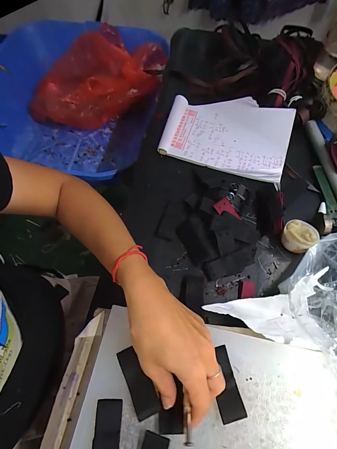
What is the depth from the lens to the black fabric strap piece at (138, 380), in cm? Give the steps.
Edge pixels: (128, 347), (151, 416)
Actual size parallel to the image plane: about 7.6 cm
Size in pixels = sqrt((151 - 128)^2 + (416 - 347)^2) = 73 px
Focal length: about 260 px
Distance from the camera = focal length * actual size / size in pixels = 260 * 7.6 / 73 = 27.1 cm
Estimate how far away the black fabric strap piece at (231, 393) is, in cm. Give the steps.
Edge pixels: (215, 347), (238, 420)
Actual size parallel to the image plane: about 8.0 cm
Size in pixels = sqrt((238 - 215)^2 + (420 - 347)^2) = 77 px
Distance from the camera = focal length * actual size / size in pixels = 260 * 8.0 / 77 = 27.0 cm
